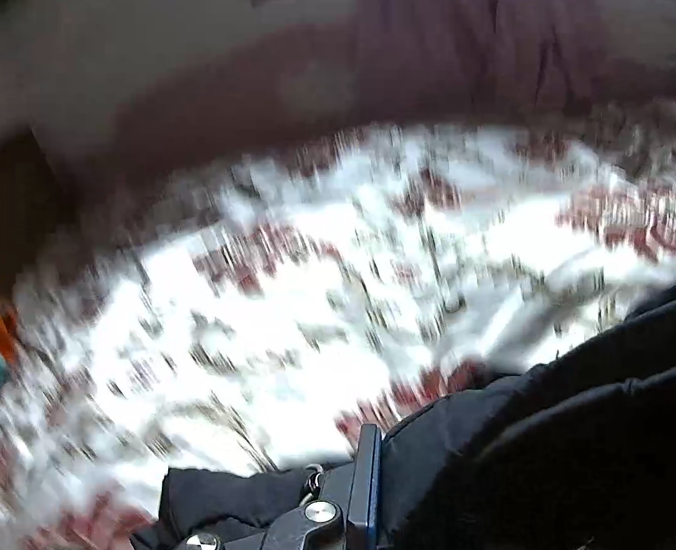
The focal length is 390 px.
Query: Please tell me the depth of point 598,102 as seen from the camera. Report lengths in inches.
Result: 32.2 inches or so.
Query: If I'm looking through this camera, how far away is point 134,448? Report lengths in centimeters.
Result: It's about 26.0 centimeters away.
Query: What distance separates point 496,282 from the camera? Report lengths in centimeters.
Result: Roughly 33.5 centimeters.
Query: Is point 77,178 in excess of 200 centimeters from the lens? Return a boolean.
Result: false
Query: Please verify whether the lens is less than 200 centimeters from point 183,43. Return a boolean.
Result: true
